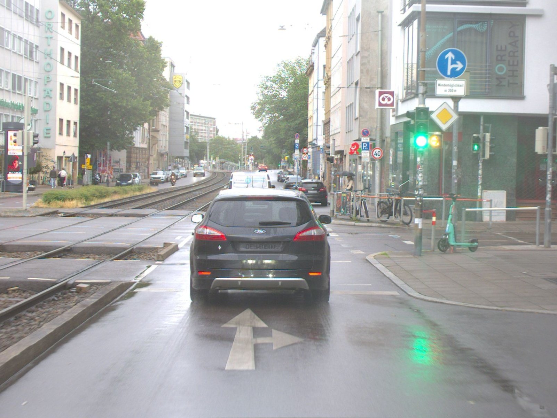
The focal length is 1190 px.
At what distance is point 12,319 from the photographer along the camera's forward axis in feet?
45.8

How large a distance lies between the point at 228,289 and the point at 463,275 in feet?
21.0

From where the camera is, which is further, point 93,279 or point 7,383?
point 93,279

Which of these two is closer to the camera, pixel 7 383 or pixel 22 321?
pixel 7 383

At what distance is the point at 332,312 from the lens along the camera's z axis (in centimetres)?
1450

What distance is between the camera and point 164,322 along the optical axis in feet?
43.0

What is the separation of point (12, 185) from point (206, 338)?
219 feet

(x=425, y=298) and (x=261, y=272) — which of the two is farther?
(x=425, y=298)

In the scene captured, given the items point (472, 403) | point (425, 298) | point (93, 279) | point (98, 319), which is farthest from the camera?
point (93, 279)

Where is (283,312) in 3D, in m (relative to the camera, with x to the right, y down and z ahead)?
(0.06, 1.23, 14.37)

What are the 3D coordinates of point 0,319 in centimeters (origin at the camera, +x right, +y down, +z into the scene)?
(-310, 123, 1333)

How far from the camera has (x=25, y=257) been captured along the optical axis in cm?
2307

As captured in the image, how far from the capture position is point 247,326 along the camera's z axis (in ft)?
42.3

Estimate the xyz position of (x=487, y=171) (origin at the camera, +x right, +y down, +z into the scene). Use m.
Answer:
(7.37, -1.32, 42.01)

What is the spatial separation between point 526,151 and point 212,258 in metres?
31.1

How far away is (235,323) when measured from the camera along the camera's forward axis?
1400cm

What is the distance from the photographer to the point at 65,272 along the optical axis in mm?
19448

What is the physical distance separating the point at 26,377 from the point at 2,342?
247 centimetres

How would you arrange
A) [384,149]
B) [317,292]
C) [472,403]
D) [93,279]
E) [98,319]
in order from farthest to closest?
[384,149] > [93,279] > [317,292] > [98,319] > [472,403]

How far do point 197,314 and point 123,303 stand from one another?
1.74 m

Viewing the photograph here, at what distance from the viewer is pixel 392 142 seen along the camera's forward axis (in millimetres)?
58776

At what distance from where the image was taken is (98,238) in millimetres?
30497

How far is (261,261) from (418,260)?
9319 millimetres
